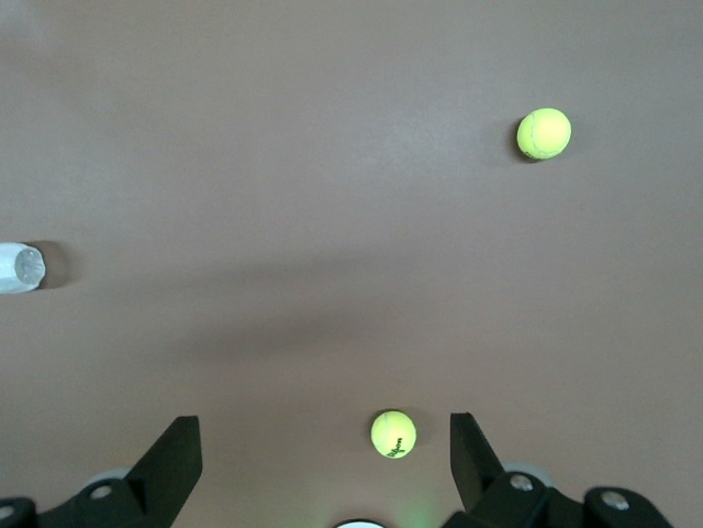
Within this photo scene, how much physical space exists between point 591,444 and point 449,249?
40.0 cm

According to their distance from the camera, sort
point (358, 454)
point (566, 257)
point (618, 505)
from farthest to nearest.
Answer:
point (358, 454)
point (566, 257)
point (618, 505)

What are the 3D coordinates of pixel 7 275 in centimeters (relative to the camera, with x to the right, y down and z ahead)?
(-48.5, 1.4, 58.8)

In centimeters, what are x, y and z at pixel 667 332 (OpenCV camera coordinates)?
(48.0, 10.3, 64.5)

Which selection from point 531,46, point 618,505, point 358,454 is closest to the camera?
point 618,505

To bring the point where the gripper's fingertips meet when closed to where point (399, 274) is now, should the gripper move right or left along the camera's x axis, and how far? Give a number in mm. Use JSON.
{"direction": "right", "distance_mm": 79}

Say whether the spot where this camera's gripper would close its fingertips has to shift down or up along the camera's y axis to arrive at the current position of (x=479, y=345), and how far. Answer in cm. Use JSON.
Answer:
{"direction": "down", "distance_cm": 6.5}

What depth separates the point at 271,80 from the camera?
60.0 centimetres

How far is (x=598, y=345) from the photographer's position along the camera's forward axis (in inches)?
25.70

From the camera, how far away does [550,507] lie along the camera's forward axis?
0.10 m

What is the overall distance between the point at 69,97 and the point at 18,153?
11.9cm

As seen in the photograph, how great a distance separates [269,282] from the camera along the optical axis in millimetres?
652

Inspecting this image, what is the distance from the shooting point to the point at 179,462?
13.6 centimetres

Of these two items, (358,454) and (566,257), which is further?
(358,454)

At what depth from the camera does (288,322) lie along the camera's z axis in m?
0.66

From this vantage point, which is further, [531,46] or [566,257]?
[566,257]

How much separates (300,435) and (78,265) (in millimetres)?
442

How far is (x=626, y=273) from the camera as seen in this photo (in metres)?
0.63

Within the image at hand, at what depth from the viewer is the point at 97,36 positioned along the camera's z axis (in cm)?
59.6

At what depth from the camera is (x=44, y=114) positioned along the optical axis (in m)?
0.62

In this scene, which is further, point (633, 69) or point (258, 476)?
point (258, 476)

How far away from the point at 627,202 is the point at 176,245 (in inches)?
26.51

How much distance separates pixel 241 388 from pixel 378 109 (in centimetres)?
48.0

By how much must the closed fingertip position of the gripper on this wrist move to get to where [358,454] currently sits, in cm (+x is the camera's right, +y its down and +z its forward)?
(1.8, 25.2, 53.4)

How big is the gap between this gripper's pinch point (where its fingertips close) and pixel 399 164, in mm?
502

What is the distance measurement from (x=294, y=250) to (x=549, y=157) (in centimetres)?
39.4

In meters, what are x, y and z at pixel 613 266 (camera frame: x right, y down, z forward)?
(0.387, 0.001, 0.630)
